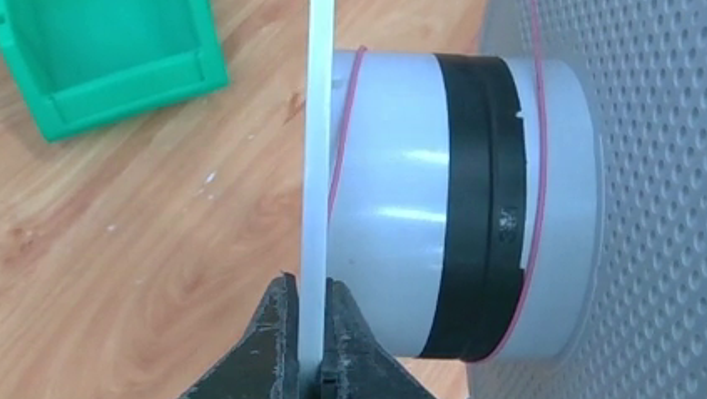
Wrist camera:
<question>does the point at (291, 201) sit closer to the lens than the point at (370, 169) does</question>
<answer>No.</answer>
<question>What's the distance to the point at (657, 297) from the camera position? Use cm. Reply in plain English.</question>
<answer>Estimated at 12.8 cm.</answer>
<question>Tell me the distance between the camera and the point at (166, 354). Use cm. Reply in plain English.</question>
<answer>Roughly 42.7 cm from the viewpoint.</answer>
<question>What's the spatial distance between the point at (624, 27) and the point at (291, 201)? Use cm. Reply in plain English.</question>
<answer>I'd say 33.7 cm.</answer>
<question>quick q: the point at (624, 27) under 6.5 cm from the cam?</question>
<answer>No.</answer>
